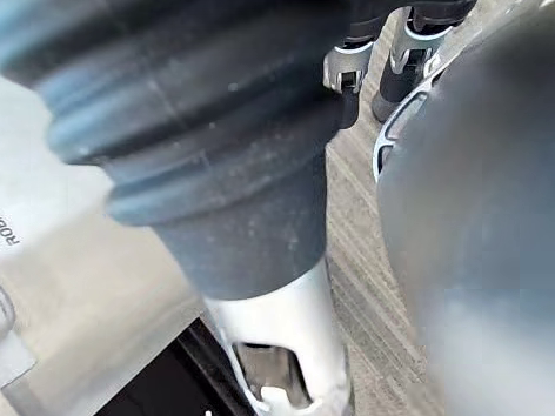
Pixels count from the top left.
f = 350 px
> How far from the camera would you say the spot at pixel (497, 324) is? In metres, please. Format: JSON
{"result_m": 0.100}
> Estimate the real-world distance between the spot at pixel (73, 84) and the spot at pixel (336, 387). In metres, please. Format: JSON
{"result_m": 0.067}
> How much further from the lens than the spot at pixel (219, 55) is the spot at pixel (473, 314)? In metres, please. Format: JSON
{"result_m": 0.065}
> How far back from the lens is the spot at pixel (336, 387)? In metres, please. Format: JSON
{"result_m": 0.069}
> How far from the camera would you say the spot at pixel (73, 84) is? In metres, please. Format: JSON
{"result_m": 0.042}
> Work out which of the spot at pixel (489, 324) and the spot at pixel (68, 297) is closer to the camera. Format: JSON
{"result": "spot at pixel (489, 324)"}
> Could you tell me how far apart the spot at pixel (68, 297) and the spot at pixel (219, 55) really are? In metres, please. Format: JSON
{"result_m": 0.240}
